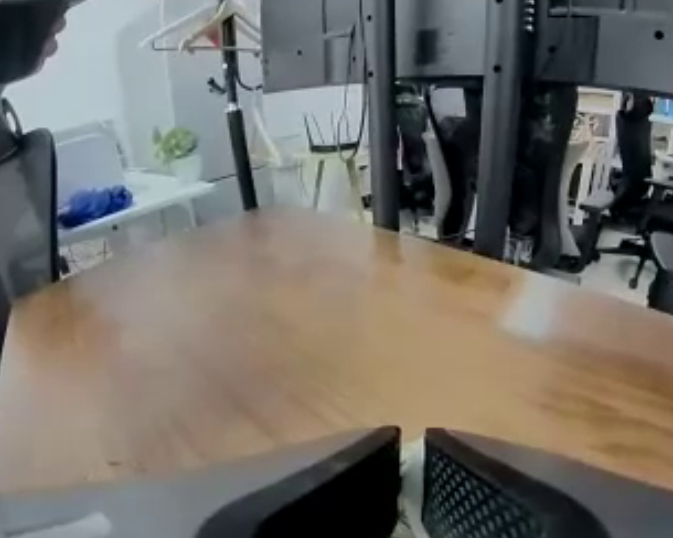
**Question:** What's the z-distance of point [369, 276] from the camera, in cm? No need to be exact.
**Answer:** I'd estimate 43 cm.

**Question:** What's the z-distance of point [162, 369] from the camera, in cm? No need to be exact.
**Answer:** I'd estimate 32 cm.

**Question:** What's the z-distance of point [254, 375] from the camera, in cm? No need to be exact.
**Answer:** I'd estimate 30 cm.

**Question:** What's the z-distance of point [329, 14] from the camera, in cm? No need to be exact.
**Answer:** I'd estimate 65 cm.

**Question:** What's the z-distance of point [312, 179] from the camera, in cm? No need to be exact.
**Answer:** I'd estimate 212 cm.

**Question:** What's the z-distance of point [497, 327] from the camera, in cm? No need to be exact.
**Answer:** I'd estimate 30 cm.

